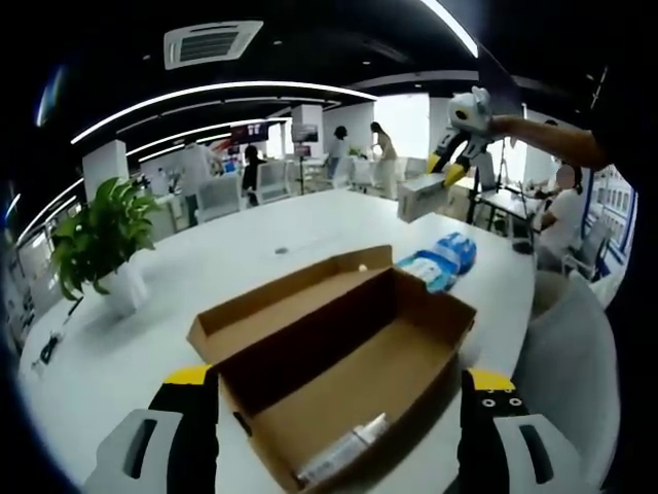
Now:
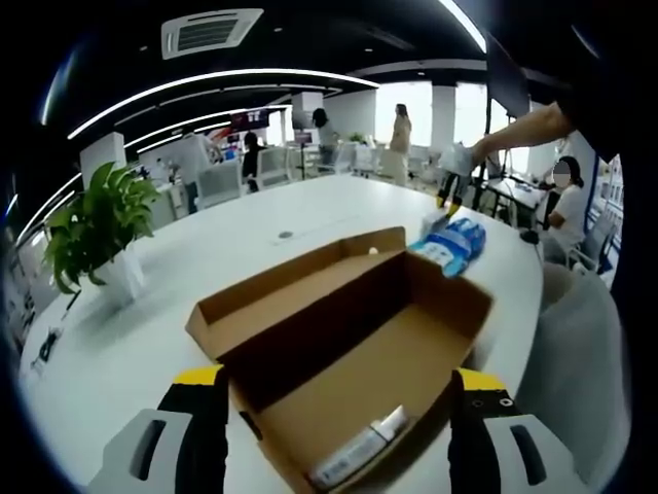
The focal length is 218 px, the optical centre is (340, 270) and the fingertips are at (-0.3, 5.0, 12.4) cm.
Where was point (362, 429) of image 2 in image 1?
[346, 433]
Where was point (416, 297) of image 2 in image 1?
[403, 312]
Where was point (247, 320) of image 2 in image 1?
[243, 332]
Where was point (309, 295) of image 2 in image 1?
[302, 309]
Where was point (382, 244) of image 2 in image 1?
[371, 261]
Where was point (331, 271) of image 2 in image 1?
[323, 286]
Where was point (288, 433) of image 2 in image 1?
[279, 435]
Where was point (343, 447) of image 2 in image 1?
[328, 449]
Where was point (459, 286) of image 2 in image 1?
[442, 301]
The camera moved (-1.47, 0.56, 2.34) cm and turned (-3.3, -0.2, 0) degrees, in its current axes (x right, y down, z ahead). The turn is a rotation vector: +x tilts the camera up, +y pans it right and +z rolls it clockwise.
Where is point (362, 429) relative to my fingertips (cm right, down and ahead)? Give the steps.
Same point in image 1: (346, 433)
Lens distortion: too large to triangulate
Estimated depth ~ 18.8 cm
Right of the camera ~ 2.4 cm
Down from the camera ~ 17.1 cm
Offset = (right, down, depth) - fingertips = (2.4, 17.1, 18.8) - (-0.3, 5.0, 12.4) = (2.7, 12.1, 6.4) cm
If I closed now, would that point be between the fingertips? no
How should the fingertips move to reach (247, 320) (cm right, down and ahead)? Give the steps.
Same point in image 1: (243, 332)
Lens distortion: small
Without the rotation = (243, 332) rotated by (3.3, 0.2, 0) degrees = (245, 319)
Disparity in x = 245 - 247 = -2 px, too small to triangulate
Estimated depth ~ 24.8 cm
Right of the camera ~ -11.6 cm
Down from the camera ~ 6.2 cm
Offset = (right, down, depth) - fingertips = (-11.6, 6.2, 24.8) - (-0.3, 5.0, 12.4) = (-11.3, 1.2, 12.4) cm
If I closed now, would that point be between the fingertips? no
